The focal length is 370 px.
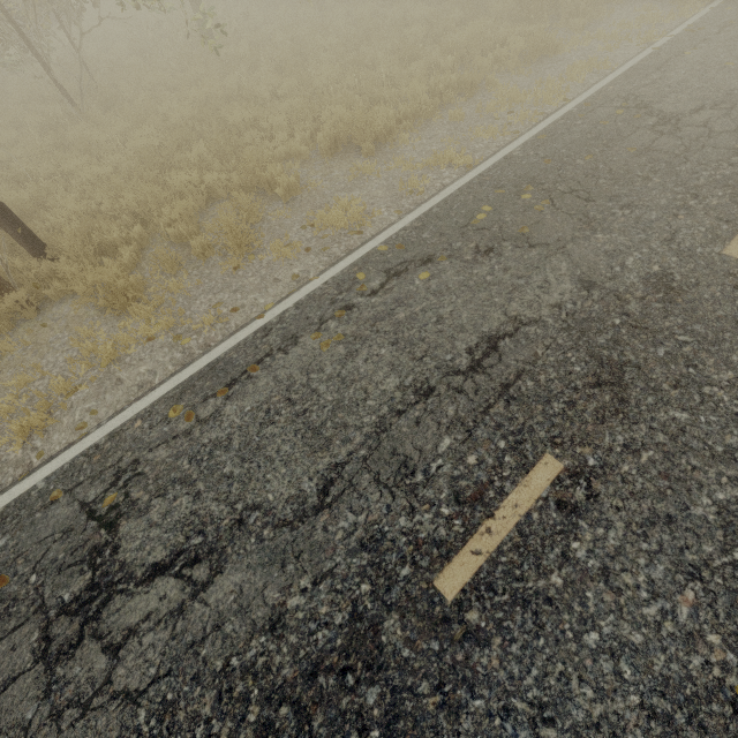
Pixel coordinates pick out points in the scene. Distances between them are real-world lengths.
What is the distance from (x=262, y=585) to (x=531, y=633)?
2075 millimetres

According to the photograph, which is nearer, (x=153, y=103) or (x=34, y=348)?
(x=34, y=348)

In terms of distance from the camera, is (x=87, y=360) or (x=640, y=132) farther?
(x=640, y=132)

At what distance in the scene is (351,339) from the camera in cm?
441

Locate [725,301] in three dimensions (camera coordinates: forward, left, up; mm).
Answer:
(3973, -3842, 726)

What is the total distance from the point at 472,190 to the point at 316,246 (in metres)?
2.62

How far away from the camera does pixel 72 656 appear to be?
2936 millimetres

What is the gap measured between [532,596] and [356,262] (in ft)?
14.2

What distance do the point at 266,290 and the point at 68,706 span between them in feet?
15.0

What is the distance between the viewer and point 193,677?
275 centimetres

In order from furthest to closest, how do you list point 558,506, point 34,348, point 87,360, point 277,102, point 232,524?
point 277,102
point 34,348
point 87,360
point 232,524
point 558,506

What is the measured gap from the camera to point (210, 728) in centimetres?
257

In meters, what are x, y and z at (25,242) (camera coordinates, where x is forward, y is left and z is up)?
(6.00, 5.58, 2.05)

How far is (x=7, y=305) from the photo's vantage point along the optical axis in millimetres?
5402

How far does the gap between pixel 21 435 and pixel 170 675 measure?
3490mm

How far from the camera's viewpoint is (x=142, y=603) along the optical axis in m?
3.08

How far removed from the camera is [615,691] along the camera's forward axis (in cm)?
242

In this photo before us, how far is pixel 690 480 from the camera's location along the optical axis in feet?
10.0

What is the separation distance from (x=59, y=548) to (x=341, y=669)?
113 inches

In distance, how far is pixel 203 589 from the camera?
307 cm

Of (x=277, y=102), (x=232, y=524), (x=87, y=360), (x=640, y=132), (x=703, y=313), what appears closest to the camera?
(x=232, y=524)

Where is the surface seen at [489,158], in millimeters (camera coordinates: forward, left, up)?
(6355, -2075, 3625)

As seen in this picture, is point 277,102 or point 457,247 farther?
point 277,102
